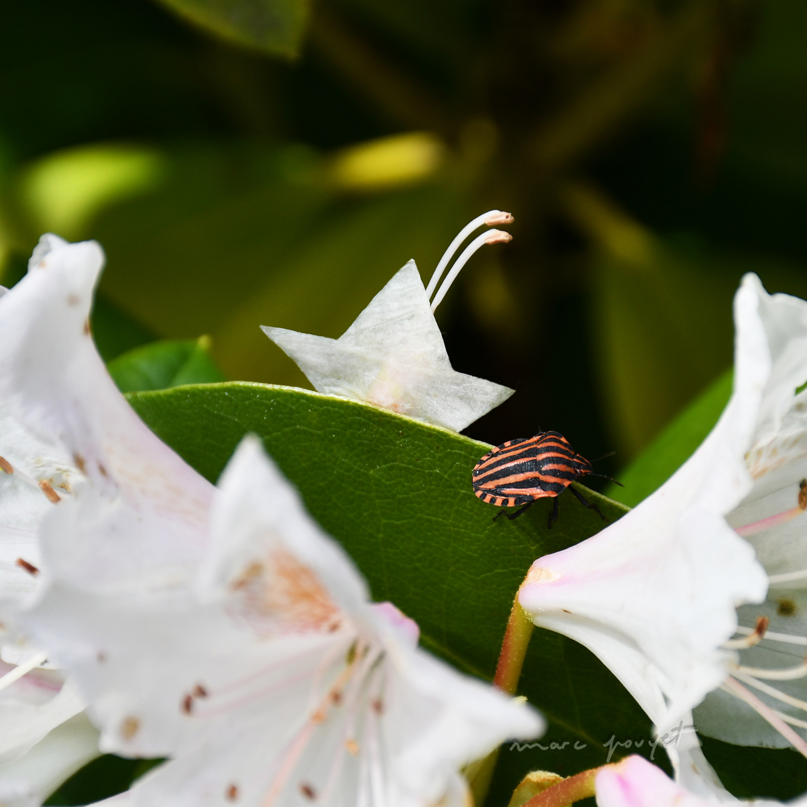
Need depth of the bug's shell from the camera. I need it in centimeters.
12.1 cm

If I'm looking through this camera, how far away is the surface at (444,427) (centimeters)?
12.8 cm

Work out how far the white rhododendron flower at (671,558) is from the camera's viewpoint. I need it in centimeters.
11.0 cm

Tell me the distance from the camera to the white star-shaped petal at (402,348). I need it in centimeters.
12.4 cm

